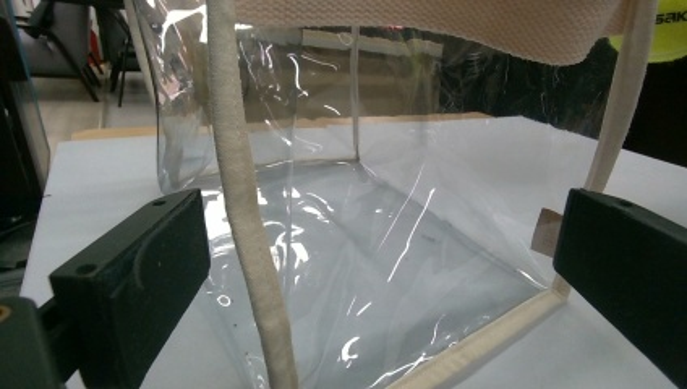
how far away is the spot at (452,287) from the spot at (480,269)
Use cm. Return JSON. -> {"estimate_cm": 3.5}
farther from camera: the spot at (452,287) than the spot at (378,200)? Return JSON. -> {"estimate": false}
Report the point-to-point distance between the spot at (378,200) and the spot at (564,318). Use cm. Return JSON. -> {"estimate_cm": 17.0}
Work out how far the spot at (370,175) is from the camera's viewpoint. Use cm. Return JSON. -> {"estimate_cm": 37.6}
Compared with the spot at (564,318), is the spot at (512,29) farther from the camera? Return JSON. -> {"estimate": false}
